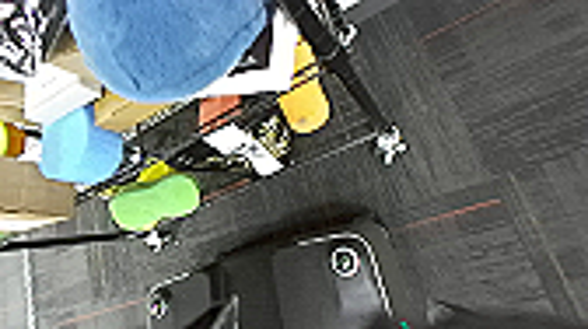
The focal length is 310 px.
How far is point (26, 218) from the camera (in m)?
0.493
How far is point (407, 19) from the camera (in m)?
0.864
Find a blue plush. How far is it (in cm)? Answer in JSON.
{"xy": [159, 47], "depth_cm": 21.8}
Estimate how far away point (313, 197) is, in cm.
93.3
